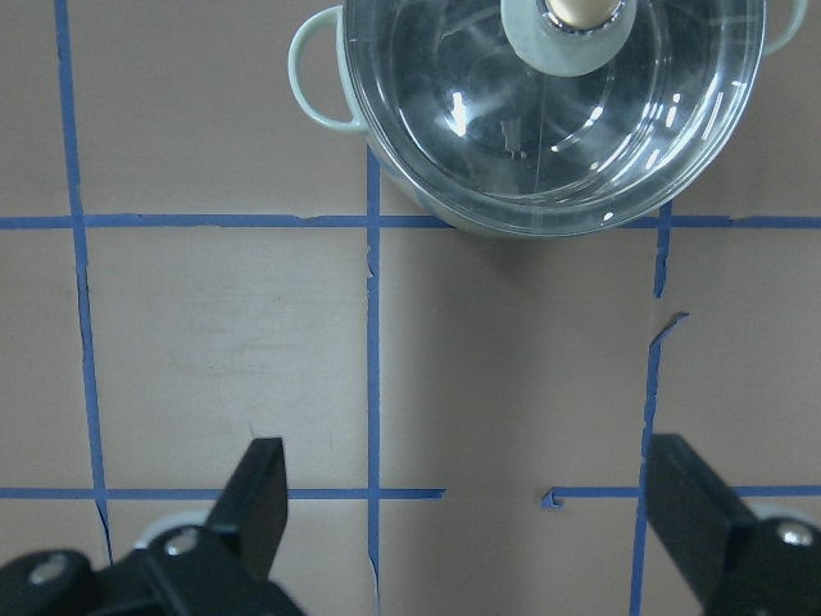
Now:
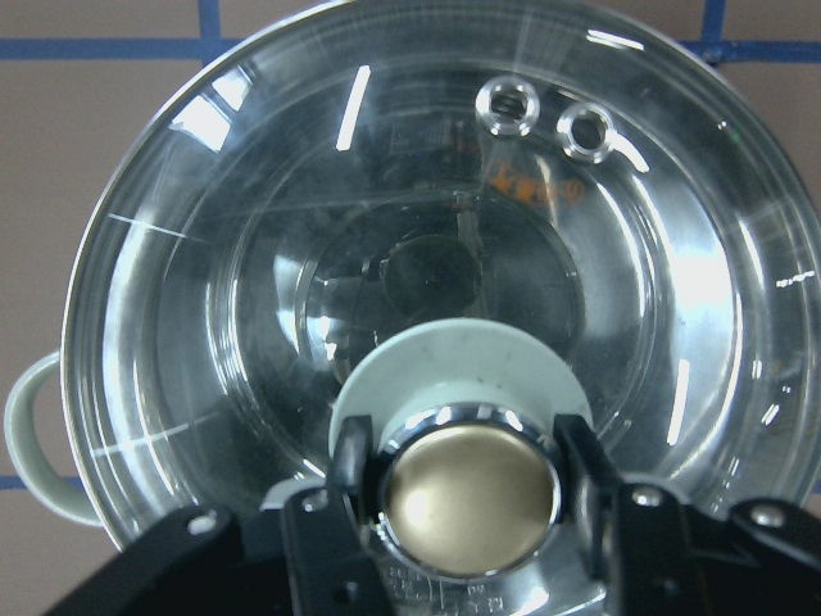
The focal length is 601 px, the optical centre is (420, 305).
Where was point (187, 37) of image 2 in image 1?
out of view
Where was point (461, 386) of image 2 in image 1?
out of view
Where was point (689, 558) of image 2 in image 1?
on the gripper
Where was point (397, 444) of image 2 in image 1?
out of view
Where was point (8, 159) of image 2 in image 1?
out of view
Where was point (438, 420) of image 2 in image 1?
out of view
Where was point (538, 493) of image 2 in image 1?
out of view
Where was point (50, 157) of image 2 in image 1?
out of view
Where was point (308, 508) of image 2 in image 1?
on the gripper
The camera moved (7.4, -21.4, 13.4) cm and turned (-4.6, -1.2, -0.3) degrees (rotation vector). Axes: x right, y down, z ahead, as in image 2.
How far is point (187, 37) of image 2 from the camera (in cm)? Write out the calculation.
Same point in image 1: out of view, so can't triangulate
Estimated depth ≈ 29.0 cm
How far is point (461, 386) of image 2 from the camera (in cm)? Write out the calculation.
Same point in image 1: out of view, so can't triangulate
Estimated depth ≈ 14.8 cm
